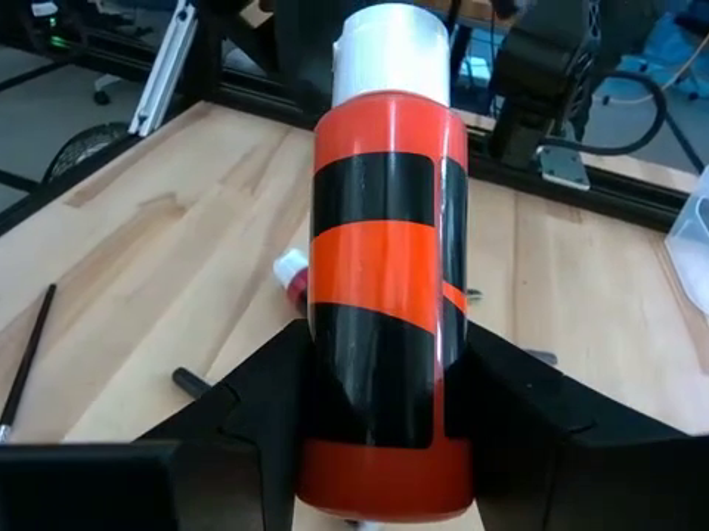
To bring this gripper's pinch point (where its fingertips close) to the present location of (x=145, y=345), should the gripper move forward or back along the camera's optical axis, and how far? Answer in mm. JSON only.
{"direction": "forward", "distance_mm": 179}

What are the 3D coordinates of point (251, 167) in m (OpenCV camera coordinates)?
(-0.099, -0.095, 0.463)

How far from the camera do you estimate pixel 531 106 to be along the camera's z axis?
1.563 feet

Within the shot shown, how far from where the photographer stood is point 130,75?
564mm

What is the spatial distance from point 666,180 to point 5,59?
9.972 feet

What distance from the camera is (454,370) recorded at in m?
0.09

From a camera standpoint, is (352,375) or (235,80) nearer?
(352,375)

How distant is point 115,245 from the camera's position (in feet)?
1.15

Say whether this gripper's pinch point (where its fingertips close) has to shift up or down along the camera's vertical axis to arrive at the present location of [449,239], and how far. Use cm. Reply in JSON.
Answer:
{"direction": "up", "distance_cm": 2.2}

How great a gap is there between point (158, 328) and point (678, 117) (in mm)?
3991

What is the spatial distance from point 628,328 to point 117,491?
1.377 feet

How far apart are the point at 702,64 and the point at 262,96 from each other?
4071 mm

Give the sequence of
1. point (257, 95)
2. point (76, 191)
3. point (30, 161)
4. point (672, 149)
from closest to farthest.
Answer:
point (76, 191) < point (257, 95) < point (30, 161) < point (672, 149)

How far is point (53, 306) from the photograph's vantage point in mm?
298

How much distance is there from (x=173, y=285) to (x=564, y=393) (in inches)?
11.91

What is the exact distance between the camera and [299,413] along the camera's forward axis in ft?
0.27

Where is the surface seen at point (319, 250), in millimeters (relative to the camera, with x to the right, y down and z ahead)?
(-7, -3, 95)

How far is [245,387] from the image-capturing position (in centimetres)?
7.2

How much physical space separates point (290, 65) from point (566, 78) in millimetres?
391

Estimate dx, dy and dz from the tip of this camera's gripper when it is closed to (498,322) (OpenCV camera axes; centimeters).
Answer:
(9.9, 2.5, 25.3)

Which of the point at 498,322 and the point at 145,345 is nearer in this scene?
the point at 145,345

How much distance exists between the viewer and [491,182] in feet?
1.71

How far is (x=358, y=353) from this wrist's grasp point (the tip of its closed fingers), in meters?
0.03

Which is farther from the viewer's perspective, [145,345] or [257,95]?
[257,95]

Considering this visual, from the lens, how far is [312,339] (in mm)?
93

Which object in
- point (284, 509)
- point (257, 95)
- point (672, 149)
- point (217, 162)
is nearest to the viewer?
point (284, 509)

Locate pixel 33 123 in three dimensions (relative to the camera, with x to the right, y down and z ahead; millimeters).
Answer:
(-1391, -617, 2027)
